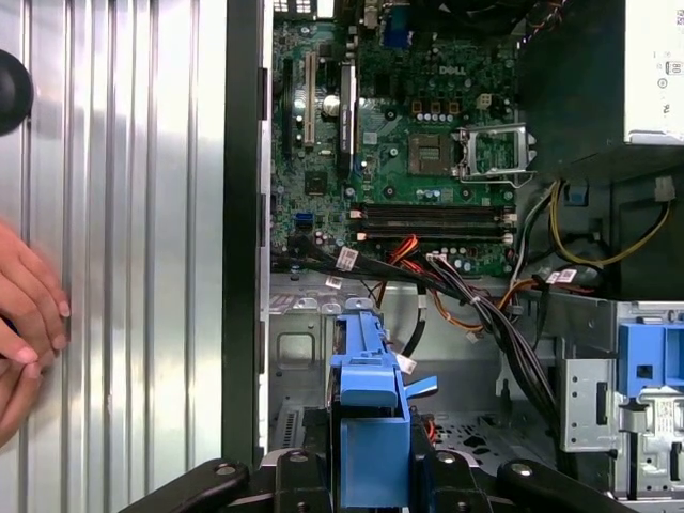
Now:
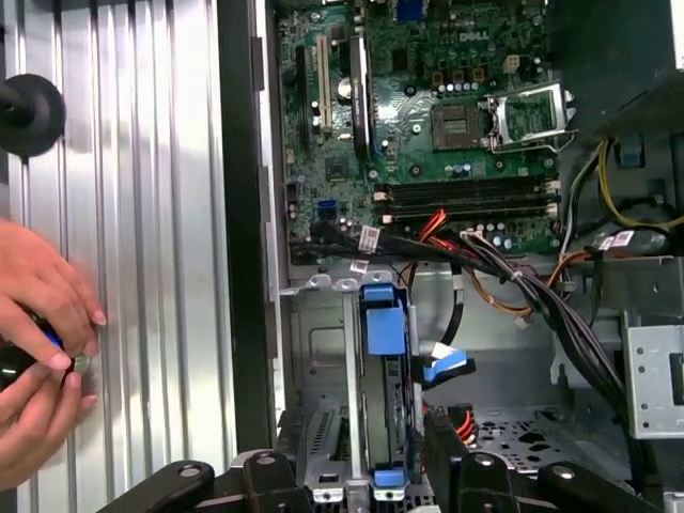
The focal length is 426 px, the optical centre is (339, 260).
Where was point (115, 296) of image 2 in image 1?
[80, 290]
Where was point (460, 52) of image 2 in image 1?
[438, 84]
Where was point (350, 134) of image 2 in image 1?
[331, 151]
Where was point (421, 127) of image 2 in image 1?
[398, 151]
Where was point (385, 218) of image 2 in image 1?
[359, 236]
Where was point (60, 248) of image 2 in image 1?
[21, 234]
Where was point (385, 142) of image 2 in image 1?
[364, 162]
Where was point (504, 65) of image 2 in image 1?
[477, 102]
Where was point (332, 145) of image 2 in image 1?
[313, 160]
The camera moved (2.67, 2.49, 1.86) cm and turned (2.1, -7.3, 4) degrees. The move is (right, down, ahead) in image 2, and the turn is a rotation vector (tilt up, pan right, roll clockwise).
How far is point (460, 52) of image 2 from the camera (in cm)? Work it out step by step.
In image 1: (438, 84)
Lens distortion: small
Corrected for the turn = (438, 84) rotated by (-2.1, 7.3, -4) degrees = (483, 87)
Disparity in y = 87 - 52 = 35 px
Pixels from centre = 87 - 260 = -173 px
Depth = (focal length × move down - pixels from centre × move ahead) / disparity = (426 × 2.49 - (-173) × 1.86) / 35 = (1060.74 - (-321.78)) / 35 = 1382.52 / 35 = 39.5 cm
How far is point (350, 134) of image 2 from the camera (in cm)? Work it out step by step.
In image 1: (331, 151)
Lens distortion: small
Corrected for the turn = (331, 151) rotated by (-2.1, 7.3, -4) degrees = (378, 166)
Disparity in y = 166 - 134 = 32 px
Pixels from centre = 166 - 260 = -94 px
Depth = (focal length × move down - pixels from centre × move ahead) / disparity = (426 × 2.49 - (-94) × 1.86) / 32 = (1060.74 - (-174.84)) / 32 = 1235.58 / 32 = 38.6 cm
